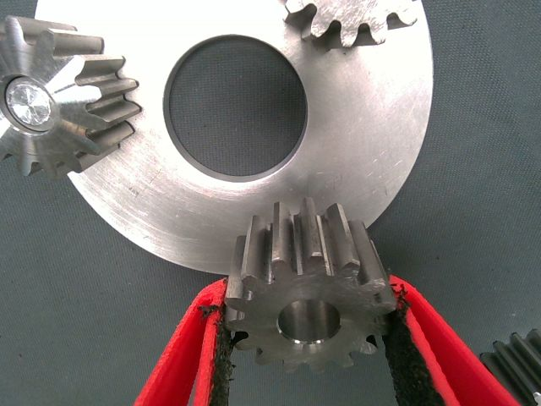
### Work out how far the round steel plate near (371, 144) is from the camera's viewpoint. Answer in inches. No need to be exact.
5 in

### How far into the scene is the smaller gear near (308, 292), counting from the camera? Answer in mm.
76 mm

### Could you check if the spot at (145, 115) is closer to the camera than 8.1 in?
yes

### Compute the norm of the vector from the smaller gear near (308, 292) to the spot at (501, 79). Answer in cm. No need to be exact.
11 cm

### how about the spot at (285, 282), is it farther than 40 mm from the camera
yes

